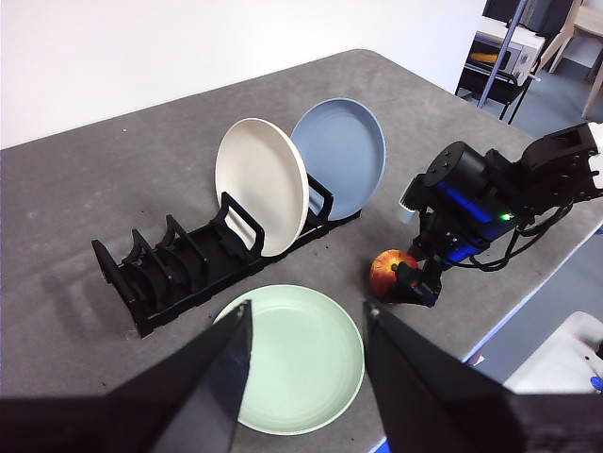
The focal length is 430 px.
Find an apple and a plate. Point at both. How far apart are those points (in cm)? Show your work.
Apple: pixel (386, 263), depth ≈ 60.4 cm
Plate: pixel (306, 368), depth ≈ 54.1 cm
Difference across the image ≈ 17.0 cm
Depth difference = 60.4 − 54.1 = 6.3 cm
Straight-line distance = √(difference across the image² + depth difference²) = √(17.0² + 6.3²) = 18.1 cm
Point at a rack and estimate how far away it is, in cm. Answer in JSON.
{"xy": [166, 278], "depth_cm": 55.0}
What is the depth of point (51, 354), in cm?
53.1
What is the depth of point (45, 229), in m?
0.665
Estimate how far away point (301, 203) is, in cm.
55.8
